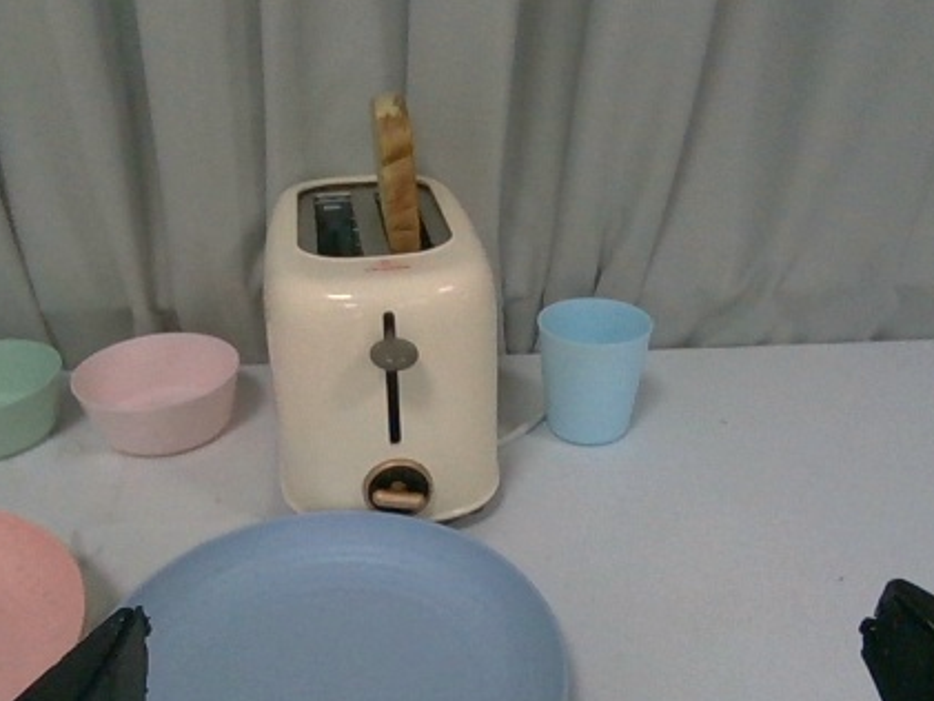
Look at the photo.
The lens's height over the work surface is 33.8 cm.
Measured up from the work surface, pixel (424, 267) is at 16.5 cm.
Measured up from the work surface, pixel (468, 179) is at 16.4 cm.
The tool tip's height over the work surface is 26.8 cm.
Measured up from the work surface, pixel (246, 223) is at 13.2 cm.
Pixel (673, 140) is 18.6 cm above the work surface.
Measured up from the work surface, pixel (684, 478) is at 0.0 cm.
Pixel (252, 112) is 21.1 cm above the work surface.
